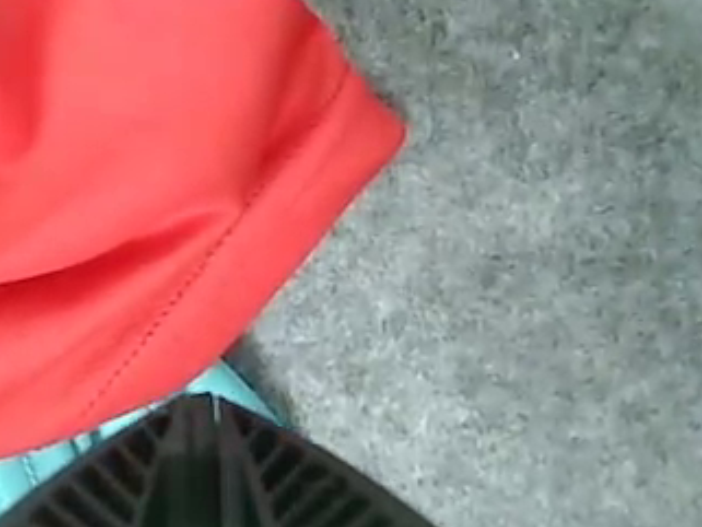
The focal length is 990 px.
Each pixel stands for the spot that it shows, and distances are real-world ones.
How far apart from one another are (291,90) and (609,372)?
0.306ft

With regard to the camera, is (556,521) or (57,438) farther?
(556,521)

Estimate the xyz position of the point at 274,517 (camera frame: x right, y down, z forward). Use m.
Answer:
(-0.008, 0.027, 0.104)

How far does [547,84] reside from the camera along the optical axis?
0.208 m

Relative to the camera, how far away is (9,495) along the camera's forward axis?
19.0 centimetres

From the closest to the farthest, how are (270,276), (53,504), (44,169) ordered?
(53,504) → (44,169) → (270,276)

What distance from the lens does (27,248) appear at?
162mm

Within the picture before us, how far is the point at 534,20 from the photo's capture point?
205 millimetres

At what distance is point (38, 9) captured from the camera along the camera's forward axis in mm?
172

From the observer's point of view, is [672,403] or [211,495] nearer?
[211,495]

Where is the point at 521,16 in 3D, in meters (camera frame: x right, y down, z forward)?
(0.035, -0.051, 0.205)

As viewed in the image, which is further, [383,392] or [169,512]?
[383,392]

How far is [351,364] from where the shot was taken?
0.217 meters

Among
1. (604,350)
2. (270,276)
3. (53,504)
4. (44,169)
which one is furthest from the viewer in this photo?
(604,350)

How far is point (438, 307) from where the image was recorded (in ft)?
0.707

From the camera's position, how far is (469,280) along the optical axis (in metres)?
0.215

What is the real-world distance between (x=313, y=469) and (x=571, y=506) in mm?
127

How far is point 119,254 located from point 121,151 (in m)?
0.018

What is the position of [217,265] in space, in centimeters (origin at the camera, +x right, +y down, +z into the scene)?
(-2.6, 0.0, 18.9)

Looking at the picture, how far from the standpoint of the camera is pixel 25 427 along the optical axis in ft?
0.584

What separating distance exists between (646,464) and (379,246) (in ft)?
0.248

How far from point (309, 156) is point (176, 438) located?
8.5 centimetres

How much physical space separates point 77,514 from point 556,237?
13.6 centimetres
